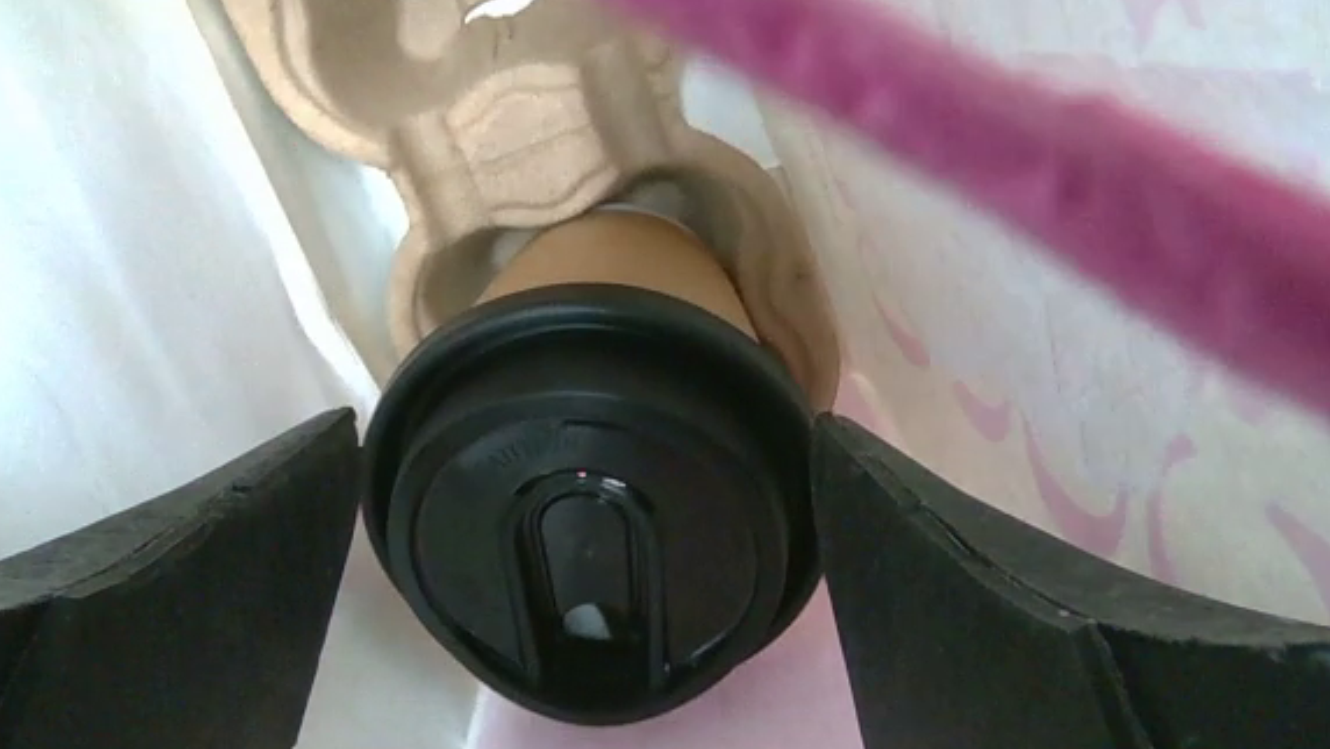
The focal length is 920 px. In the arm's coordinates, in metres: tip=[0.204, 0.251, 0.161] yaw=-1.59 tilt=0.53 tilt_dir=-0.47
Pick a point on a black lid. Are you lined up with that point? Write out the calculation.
Black lid: at (587, 503)
Going straight down, the gripper lands at: (580, 436)
Error right in the image ≈ -0.002 m
Error up in the image ≈ -0.002 m
Image right, in the arm's axes = (cos(yaw), sin(yaw)) = (cos(-1.59), sin(-1.59)) = (-0.019, -1.000)
Image up, in the arm's axes = (-sin(yaw), cos(yaw)) = (1.000, -0.019)
Move = error right × image right + error up × image up = -0.002 × (-0.019, -1.000) + (-0.002) × (1.000, -0.019) = (-0.002, 0.002) m
Goal = tip + move = (0.204, 0.251) + (-0.002, 0.002) = (0.202, 0.253) m
Length of the move = √((-0.002)² + 0.002²) = 0.003 m
Lined up (within 0.02 m)? 0.003 < 0.02, so yes
